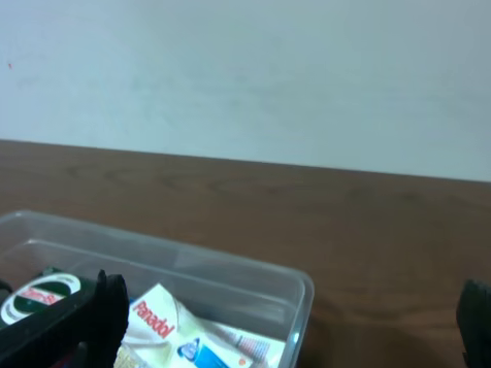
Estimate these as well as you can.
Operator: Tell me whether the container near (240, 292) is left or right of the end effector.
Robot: Looks like left.
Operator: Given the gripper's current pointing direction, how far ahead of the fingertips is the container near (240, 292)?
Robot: Around 152 millimetres to go.
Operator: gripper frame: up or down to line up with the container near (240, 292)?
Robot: It's down in the gripper's frame.
